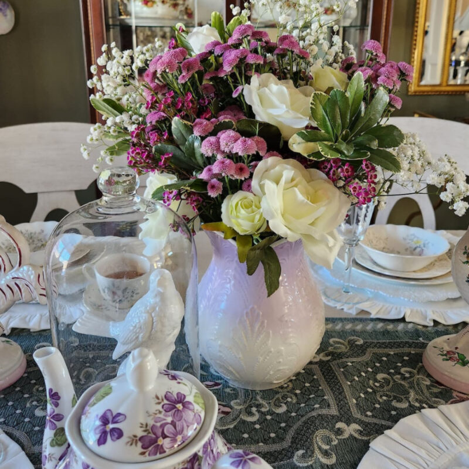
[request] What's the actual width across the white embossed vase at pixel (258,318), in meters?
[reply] 0.167 metres
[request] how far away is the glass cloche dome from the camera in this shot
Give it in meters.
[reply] 1.035 metres
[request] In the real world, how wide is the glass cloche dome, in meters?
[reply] 0.204 metres
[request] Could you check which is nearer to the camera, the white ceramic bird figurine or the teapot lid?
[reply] the teapot lid
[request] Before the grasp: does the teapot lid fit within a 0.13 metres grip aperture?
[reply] yep
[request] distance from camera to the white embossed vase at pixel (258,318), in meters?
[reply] 0.989 metres
